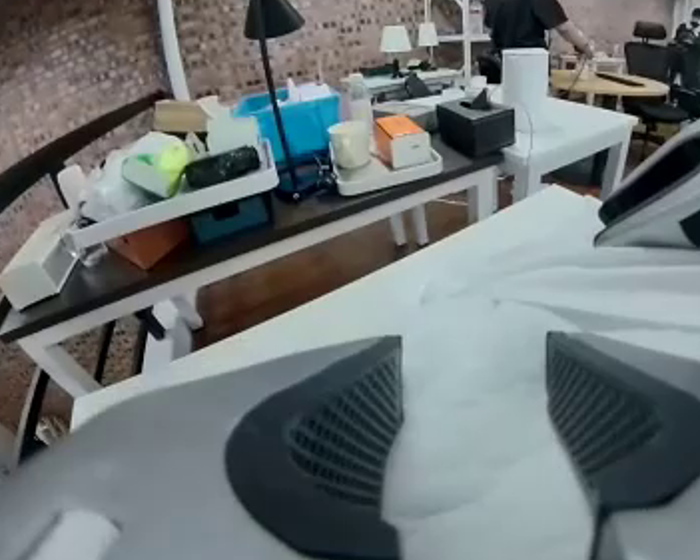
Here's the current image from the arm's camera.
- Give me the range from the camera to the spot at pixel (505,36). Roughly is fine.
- ~104 centimeters.
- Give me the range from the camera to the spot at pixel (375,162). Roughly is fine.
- ~65 centimeters.
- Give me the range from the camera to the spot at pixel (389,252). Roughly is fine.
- ~160 centimeters.
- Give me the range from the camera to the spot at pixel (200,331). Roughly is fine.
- ~155 centimeters.
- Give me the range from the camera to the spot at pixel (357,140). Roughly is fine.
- ~61 centimeters.
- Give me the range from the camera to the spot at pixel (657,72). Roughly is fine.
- ~122 centimeters.
